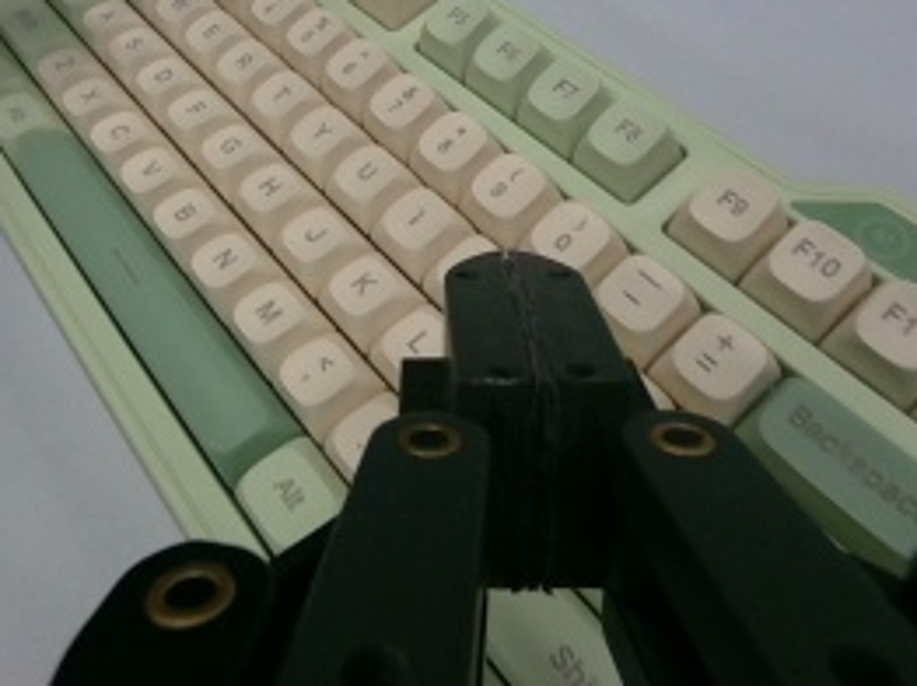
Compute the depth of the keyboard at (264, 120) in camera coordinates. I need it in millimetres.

196 mm

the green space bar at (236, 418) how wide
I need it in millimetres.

17 mm

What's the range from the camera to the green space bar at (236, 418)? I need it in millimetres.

152 mm

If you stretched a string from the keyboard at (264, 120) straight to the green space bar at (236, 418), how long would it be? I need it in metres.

0.081 m

